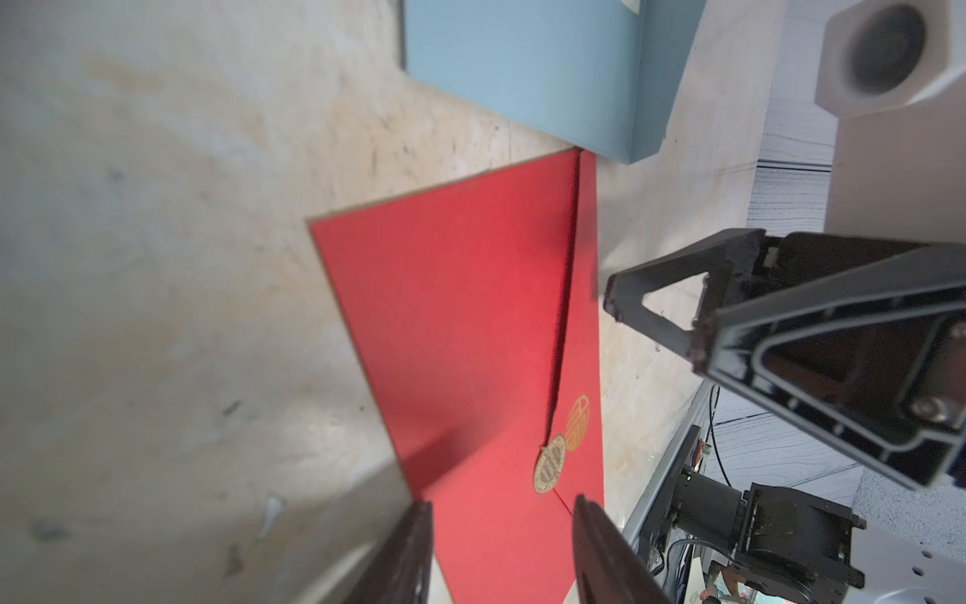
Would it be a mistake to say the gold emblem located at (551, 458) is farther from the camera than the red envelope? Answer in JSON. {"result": "no"}
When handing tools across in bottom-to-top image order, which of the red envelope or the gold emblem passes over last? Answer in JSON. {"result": "the red envelope"}
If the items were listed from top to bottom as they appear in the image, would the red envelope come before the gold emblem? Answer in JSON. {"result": "yes"}
